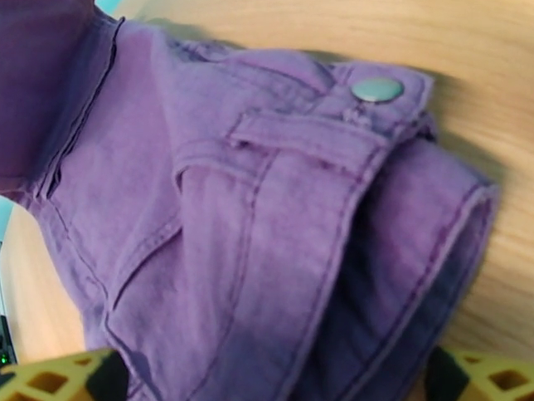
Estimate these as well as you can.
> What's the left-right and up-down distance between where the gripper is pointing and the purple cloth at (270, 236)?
Centering the claw on the purple cloth at (270, 236) means moving it 0.005 m to the left and 0.026 m up.
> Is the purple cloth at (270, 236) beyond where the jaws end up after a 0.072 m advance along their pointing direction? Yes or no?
no
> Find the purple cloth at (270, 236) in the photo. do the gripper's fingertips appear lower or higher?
In the photo, the gripper's fingertips appear lower than the purple cloth at (270, 236).
